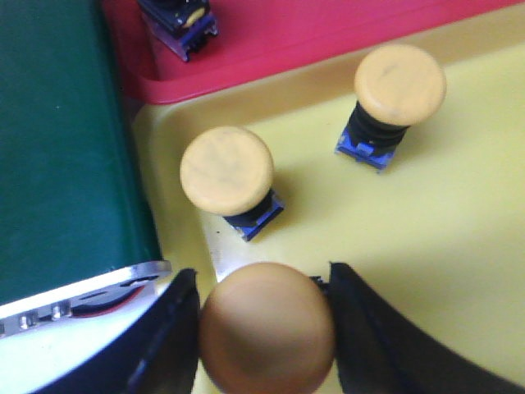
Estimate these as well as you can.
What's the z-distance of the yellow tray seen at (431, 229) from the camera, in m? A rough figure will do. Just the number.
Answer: 0.22
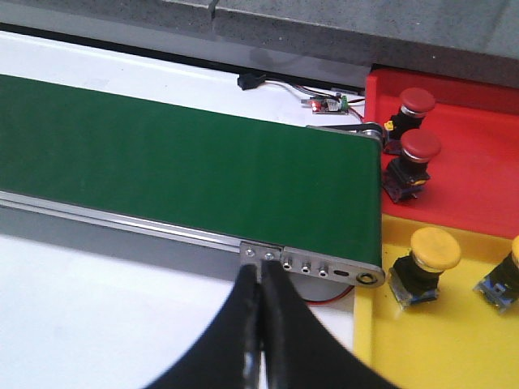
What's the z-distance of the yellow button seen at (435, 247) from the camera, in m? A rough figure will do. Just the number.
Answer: 0.31
